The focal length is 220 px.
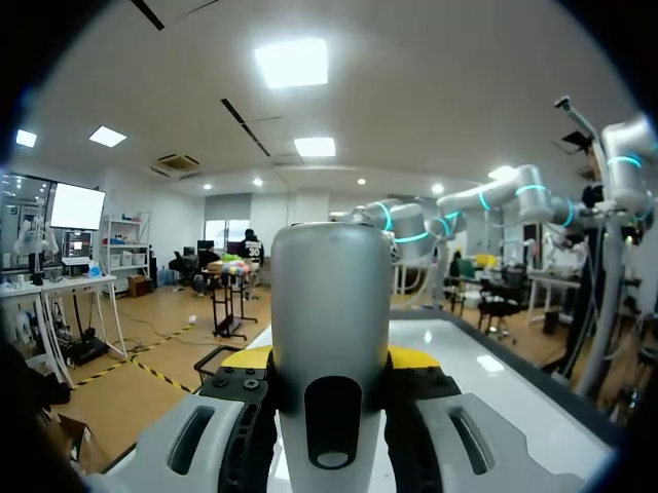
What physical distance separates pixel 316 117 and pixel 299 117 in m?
0.206

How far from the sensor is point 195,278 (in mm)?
3544

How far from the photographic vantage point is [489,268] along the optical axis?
3.847 m

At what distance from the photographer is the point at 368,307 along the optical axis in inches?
2.99

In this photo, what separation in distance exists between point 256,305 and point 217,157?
8.923 feet

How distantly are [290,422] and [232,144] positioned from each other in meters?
3.653

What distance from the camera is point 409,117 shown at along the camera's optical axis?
7.117ft

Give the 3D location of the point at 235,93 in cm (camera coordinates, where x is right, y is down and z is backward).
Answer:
(-104.2, -170.2, -167.0)

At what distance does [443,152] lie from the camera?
115.08 inches

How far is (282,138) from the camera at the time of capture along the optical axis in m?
2.830

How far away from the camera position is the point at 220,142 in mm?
2683

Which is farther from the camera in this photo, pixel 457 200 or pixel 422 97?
pixel 422 97

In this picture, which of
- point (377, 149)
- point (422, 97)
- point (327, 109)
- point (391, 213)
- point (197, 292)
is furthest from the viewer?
point (197, 292)

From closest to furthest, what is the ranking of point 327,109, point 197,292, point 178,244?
point 327,109
point 197,292
point 178,244

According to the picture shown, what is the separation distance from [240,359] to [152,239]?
5.416m

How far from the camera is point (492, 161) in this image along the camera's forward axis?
280.3 cm

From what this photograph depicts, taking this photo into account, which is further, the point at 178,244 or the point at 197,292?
the point at 178,244

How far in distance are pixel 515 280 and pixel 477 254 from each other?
7.862 feet

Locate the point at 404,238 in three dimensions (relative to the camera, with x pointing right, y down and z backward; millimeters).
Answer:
(202, -44, -603)

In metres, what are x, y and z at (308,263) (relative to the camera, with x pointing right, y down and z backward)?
(-0.009, 0.003, -0.074)

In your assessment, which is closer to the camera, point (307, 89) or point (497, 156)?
point (307, 89)

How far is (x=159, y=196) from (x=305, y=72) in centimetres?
442.0

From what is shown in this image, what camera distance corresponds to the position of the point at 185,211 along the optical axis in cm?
458.7
